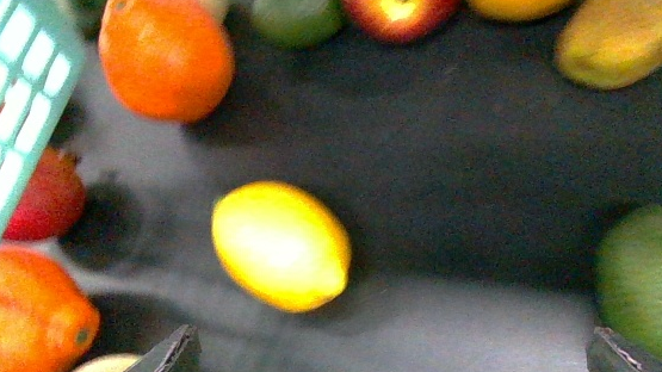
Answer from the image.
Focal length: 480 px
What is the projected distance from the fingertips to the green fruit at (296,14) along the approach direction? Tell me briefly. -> 0.297 metres from the fingertips.
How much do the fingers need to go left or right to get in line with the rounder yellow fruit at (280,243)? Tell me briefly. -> 0.046 metres left, roughly.
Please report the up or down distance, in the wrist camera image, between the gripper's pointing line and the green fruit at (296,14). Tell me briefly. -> It's 0.039 metres up.
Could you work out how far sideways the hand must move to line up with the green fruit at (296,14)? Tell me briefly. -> 0.048 metres left, more or less.
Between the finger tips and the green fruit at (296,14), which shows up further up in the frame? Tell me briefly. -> The green fruit at (296,14) is further up in the frame.
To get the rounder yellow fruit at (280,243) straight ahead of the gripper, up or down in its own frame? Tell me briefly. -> It's down.
